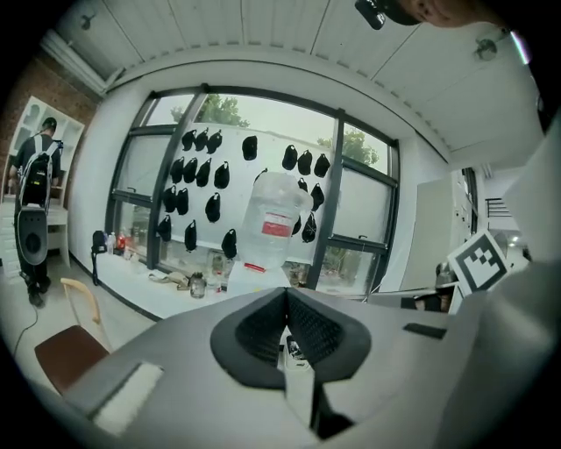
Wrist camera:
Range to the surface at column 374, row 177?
4.2 feet.

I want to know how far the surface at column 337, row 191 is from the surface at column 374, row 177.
1.8 feet.

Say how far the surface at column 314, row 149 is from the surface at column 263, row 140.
1.7 feet.

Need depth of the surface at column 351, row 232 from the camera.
4.3 feet.

